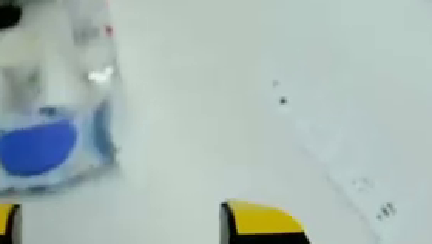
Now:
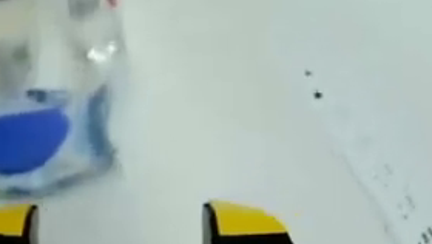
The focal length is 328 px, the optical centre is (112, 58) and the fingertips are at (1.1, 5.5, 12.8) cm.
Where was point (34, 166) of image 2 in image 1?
[49, 168]
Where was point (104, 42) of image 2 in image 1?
[102, 66]
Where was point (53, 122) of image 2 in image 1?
[63, 132]
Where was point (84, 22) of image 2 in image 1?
[87, 49]
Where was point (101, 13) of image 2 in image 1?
[100, 41]
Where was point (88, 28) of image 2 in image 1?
[90, 54]
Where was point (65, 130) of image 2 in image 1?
[74, 138]
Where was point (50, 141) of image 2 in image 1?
[61, 147]
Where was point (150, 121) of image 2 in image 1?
[145, 130]
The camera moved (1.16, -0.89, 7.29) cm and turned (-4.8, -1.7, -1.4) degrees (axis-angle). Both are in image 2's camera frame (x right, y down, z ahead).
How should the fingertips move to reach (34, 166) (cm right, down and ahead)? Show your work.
In image 1: (49, 168)
Lens distortion: small
Without the rotation = (49, 168) rotated by (4.8, 1.7, 1.4) degrees = (58, 136)
Parallax in y = 136 - 166 = -30 px
Pixels from centre = 136 - 58 = 78 px
Depth = (focal length * move down - pixels from centre * move ahead) / parallax = (328 * (-0.89) - 78 * 7.29) / (-30) = (-291.92 - 568.62) / (-30) = -860.54 / (-30) = 28.7 cm
Right of the camera ~ -7.2 cm
Down from the camera ~ 10.0 cm
From the fingertips = (right, down, depth) - fingertips = (-7.2, 10.0, 28.7) - (1.1, 5.5, 12.8) = (-8.3, 4.5, 15.9) cm
Between the fingers? no
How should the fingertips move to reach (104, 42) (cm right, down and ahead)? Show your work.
In image 1: (102, 66)
Lens distortion: small
Without the rotation = (102, 66) rotated by (4.8, 1.7, 1.4) degrees = (112, 38)
Parallax in x = 112 - 104 = 8 px, too small to triangulate
Estimated depth ~ 38.4 cm
Right of the camera = (x - centre x) * depth / focal length = (104 - 112) * 38.4 / 328 = -0.9 cm
Down from the camera = (y - centre y) * depth / focal length = (42 - 58) * 38.4 / 328 = -1.9 cm
From the fingertips = (right, down, depth) - fingertips = (-0.9, -1.9, 38.4) - (1.1, 5.5, 12.8) = (-2.0, -7.4, 25.6) cm
Between the fingers? no
